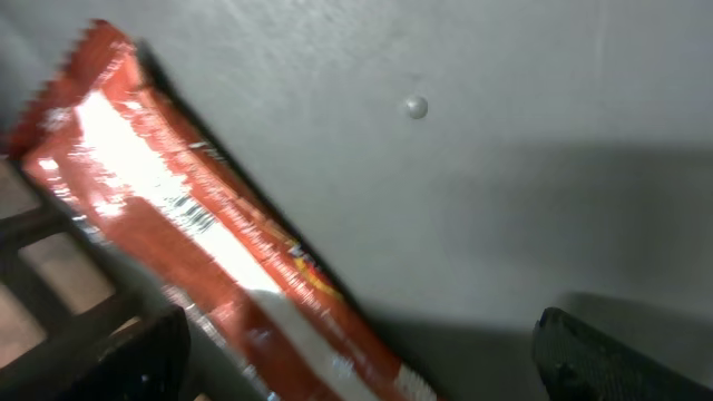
How far from the camera would you say pixel [314, 52] is? (Unit: centimetres) Leave out the unit.
10.8
So how far is pixel [22, 246] from pixel [489, 284]? (Unit: centimetres) Leave out the unit.
14.3
Looking at this photo, what's the depth of pixel [22, 246]? (Unit: centimetres) Leave out the unit.
10.4
does the camera sit more than 7 cm from pixel [489, 284]
yes
